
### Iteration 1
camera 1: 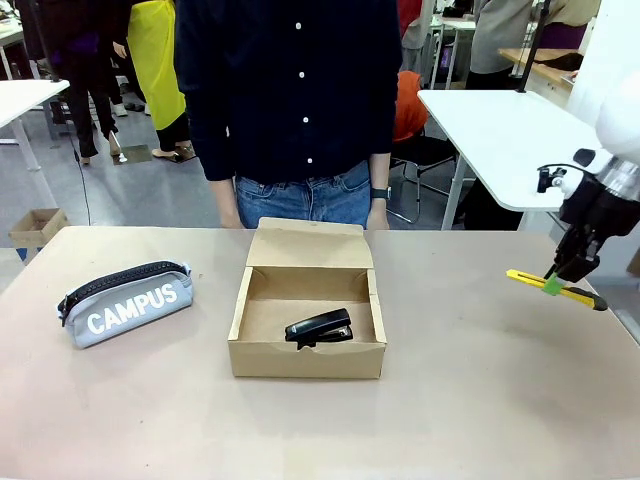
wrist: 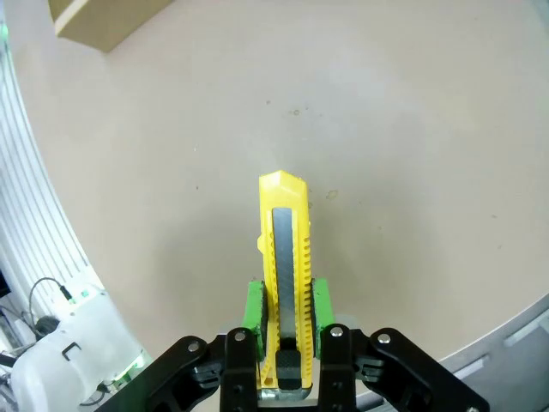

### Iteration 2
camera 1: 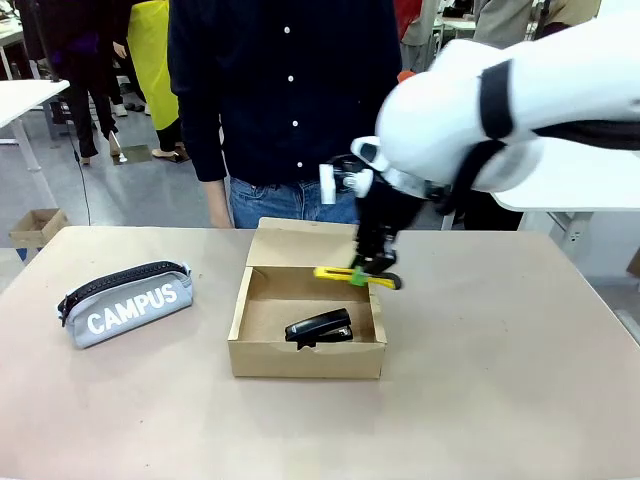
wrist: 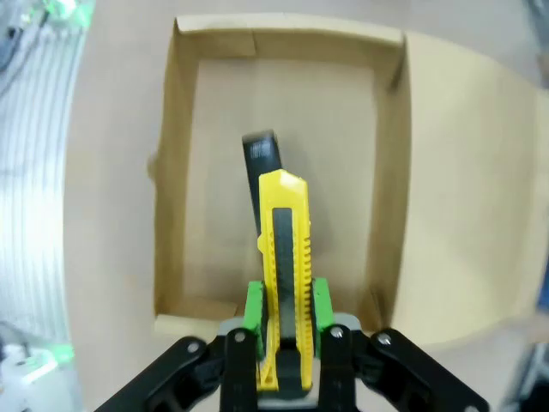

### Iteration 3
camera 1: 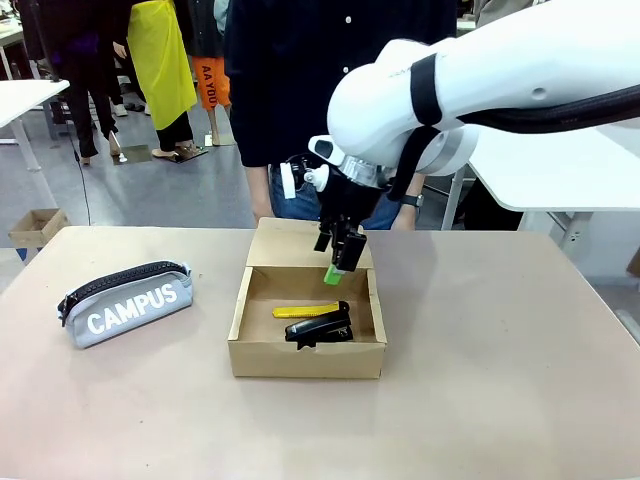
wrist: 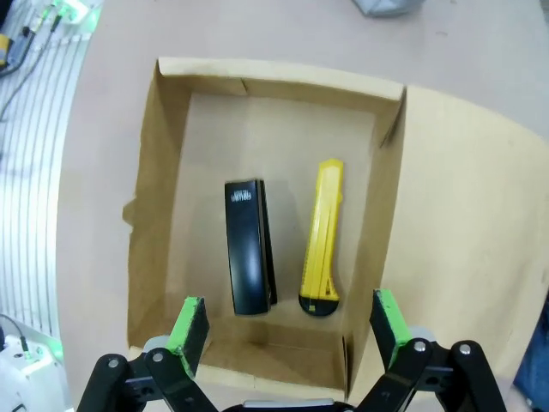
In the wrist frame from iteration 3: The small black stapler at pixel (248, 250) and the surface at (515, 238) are 22.1 centimetres apart.
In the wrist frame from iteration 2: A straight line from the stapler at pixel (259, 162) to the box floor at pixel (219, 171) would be 5.7 centimetres long.
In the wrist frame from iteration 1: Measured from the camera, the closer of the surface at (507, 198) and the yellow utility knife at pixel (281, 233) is the yellow utility knife at pixel (281, 233).
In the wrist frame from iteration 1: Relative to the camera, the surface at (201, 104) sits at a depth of 27.1 centimetres.
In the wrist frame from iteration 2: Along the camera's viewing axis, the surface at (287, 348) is 14.0 centimetres out.
